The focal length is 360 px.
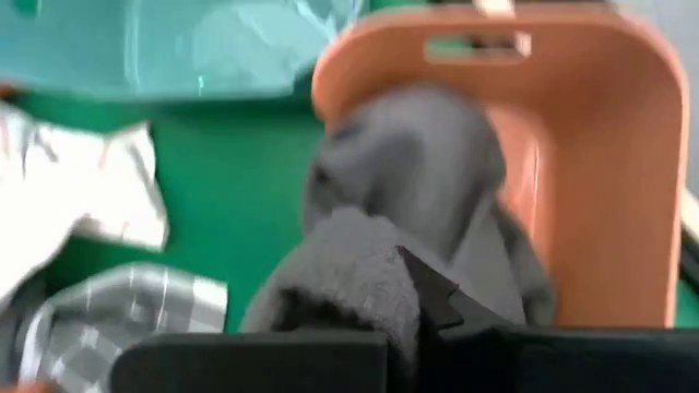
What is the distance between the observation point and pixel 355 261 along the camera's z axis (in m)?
0.089

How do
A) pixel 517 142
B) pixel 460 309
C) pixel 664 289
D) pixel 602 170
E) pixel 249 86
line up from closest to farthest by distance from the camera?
pixel 460 309, pixel 664 289, pixel 602 170, pixel 517 142, pixel 249 86

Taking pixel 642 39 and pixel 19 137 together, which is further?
pixel 19 137

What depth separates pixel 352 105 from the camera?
0.238 metres

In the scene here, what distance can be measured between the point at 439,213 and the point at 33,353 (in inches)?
13.94

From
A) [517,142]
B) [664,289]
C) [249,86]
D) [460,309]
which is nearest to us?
[460,309]

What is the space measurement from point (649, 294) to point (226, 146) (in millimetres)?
329

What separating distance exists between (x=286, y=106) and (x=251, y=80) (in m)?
0.045

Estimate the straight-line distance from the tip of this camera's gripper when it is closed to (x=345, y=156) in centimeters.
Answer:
10.2

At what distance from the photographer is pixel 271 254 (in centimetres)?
32.4

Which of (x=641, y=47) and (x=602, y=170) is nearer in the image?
(x=641, y=47)

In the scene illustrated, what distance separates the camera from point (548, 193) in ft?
0.904

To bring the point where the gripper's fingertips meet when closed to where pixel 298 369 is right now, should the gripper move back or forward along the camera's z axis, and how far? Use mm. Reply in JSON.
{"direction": "back", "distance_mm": 74}

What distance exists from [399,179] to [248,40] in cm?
23.4

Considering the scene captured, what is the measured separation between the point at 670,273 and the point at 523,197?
12.5 centimetres

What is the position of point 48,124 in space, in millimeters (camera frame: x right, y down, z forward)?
(-331, -80, 378)

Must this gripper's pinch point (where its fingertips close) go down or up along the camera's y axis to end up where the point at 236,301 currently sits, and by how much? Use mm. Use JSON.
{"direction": "down", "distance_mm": 78}

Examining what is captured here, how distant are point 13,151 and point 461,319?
0.470 meters

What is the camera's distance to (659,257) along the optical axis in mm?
168

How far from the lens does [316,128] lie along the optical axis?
1.053 feet

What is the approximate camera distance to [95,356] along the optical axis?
0.286m

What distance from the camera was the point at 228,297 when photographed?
0.330 meters

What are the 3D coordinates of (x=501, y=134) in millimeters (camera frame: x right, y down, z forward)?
(121, -52, 287)

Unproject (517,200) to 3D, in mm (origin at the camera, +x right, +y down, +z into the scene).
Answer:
(131, 2, 283)

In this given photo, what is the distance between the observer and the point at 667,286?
16.4cm

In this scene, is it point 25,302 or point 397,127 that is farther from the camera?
point 25,302

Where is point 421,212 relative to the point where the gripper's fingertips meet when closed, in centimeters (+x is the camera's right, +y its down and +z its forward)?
(2.7, -1.1, 8.7)
